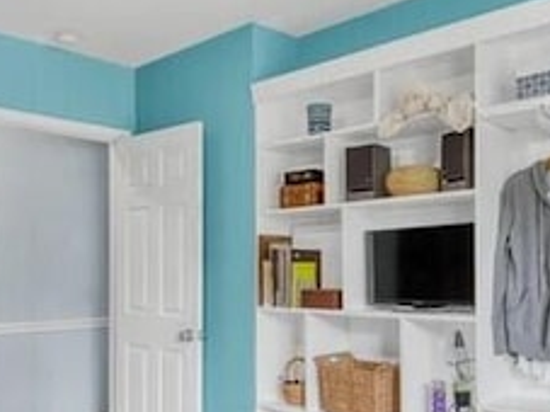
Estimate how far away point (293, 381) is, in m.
3.525
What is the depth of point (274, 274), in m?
3.502
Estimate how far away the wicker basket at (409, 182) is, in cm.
290.6
